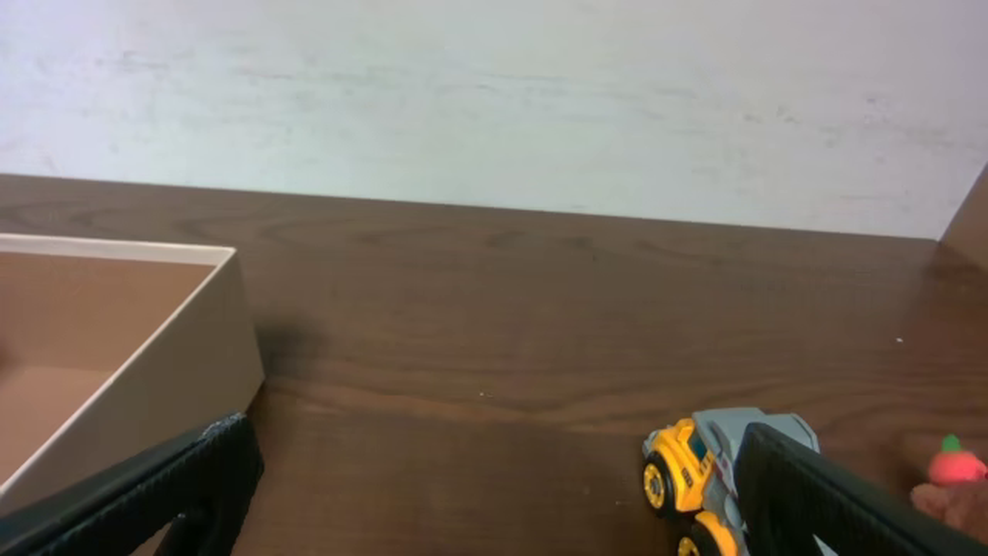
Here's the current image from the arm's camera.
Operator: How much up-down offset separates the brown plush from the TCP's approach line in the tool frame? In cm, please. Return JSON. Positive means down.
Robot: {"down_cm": 11.8}
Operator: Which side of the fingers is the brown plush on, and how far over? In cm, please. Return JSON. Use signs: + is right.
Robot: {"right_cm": 21.2}
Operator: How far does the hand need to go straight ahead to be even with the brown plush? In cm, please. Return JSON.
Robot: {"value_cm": 9.3}
